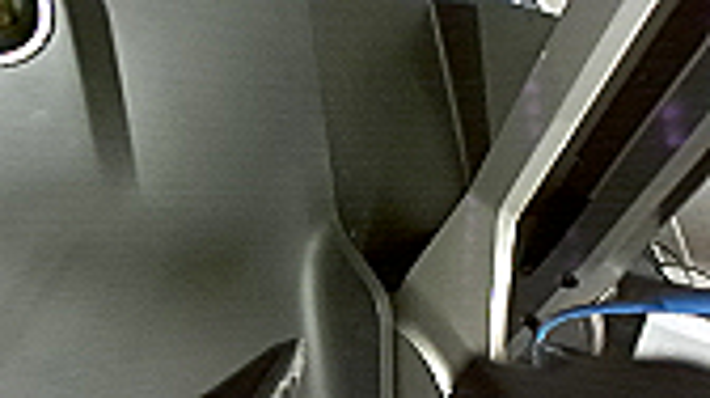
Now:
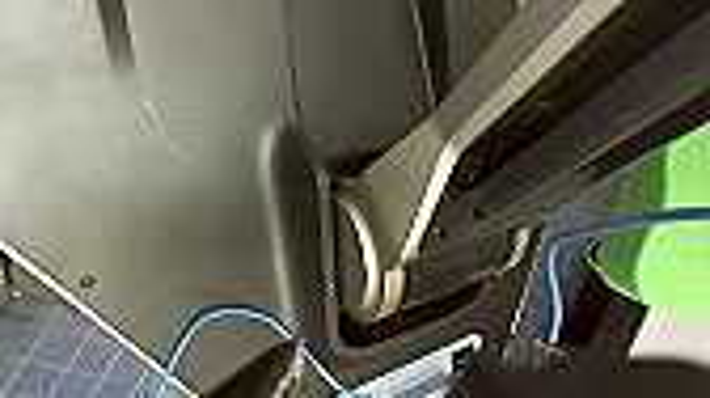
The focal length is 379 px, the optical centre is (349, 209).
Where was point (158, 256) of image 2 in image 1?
out of view
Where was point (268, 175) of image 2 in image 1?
[311, 303]
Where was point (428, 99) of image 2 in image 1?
[463, 172]
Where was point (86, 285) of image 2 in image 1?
out of view
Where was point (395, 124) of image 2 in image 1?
[433, 208]
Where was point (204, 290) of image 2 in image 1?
out of view
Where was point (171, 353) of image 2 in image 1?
out of view
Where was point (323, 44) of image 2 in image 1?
[358, 121]
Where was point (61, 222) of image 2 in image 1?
out of view
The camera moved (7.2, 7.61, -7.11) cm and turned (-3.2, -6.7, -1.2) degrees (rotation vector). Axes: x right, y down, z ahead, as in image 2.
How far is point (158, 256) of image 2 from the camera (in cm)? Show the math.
Match in image 1: out of view, so can't triangulate
Depth ≈ 29.4 cm
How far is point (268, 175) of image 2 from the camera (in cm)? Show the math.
Match in image 1: (311, 303)
Lens distortion: small
Without the rotation = (311, 303) rotated by (3.2, 6.7, 1.2) degrees = (354, 280)
Parallax in y = 280 − 175 = 105 px
Pixels from centre = 280 − 209 = 71 px
Depth = (focal length × move down − pixels from centre × move ahead) ÷ parallax = (379 × 7.61 − 71 × (-7.11)) ÷ 105 = (2884.19 − (-504.81)) ÷ 105 = 3389 ÷ 105 = 32.3 cm
